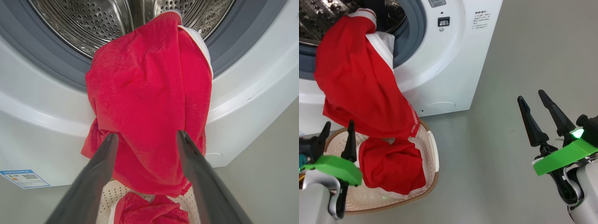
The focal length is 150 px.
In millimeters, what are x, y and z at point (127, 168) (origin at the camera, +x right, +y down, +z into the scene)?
(-33, 84, 230)

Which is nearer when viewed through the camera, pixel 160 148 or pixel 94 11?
pixel 160 148

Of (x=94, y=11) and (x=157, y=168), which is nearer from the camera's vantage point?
(x=157, y=168)

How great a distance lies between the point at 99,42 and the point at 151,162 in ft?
1.398

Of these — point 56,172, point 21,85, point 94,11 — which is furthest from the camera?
point 94,11

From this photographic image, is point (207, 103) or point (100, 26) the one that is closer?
point (207, 103)

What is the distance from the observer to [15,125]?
20.5 centimetres

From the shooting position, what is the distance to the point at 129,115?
18.9cm

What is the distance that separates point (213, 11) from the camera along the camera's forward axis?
38.8 centimetres

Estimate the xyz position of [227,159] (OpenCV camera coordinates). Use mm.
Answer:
(223, 136, 435)

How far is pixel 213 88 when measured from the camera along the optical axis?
24.2cm

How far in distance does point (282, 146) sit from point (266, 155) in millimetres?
106

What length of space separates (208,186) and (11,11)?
0.693ft

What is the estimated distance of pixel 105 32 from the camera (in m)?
0.465

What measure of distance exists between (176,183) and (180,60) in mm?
179

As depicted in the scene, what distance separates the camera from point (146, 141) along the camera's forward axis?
19.9 cm

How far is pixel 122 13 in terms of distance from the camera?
433mm

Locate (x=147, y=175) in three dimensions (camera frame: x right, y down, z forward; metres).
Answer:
(-0.003, 0.096, 0.232)

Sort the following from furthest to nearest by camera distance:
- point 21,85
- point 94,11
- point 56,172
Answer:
point 94,11, point 56,172, point 21,85

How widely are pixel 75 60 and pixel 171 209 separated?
336 mm

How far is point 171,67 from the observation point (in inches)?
7.21

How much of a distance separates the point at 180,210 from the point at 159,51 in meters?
0.332

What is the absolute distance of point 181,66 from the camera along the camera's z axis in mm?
187
